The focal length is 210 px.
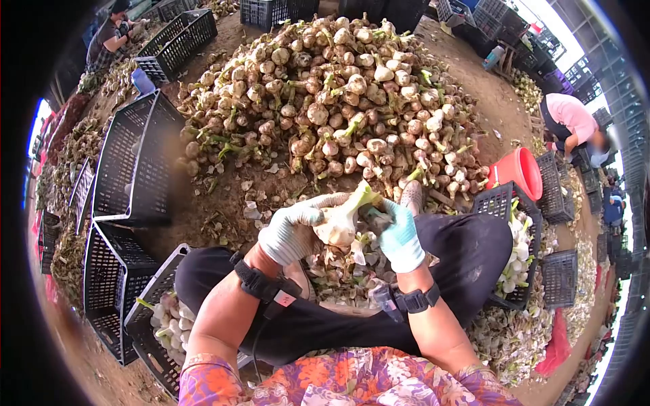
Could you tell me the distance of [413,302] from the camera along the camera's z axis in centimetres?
26.8

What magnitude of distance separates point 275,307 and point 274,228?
0.416 ft

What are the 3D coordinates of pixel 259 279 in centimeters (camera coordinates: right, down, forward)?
(-11.3, 9.3, 25.2)

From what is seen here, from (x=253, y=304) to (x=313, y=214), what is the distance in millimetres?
165

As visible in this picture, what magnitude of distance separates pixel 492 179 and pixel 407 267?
2.674ft

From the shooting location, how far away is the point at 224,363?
0.167 meters

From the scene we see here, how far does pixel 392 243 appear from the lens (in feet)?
0.905

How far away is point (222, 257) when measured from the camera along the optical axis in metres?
0.261

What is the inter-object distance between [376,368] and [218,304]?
233mm

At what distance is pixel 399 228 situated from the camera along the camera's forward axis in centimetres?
27.8

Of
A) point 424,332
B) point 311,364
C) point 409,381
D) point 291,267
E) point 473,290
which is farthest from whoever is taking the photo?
point 291,267

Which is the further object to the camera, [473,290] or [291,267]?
[291,267]

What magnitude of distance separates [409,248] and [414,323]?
0.126 meters

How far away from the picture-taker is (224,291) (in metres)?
0.235

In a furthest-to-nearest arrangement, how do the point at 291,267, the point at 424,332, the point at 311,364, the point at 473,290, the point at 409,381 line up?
the point at 291,267, the point at 473,290, the point at 424,332, the point at 311,364, the point at 409,381

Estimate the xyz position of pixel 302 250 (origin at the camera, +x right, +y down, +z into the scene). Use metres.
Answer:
(-0.058, 0.058, 0.285)

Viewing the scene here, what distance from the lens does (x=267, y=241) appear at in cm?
25.9

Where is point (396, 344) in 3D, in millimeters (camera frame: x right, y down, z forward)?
(104, 270, 344)

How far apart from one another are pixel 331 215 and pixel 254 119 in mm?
508

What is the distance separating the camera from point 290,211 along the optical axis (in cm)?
25.3

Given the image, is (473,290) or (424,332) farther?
(473,290)

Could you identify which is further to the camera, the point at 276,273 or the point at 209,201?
the point at 209,201

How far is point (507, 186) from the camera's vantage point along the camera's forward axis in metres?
0.617
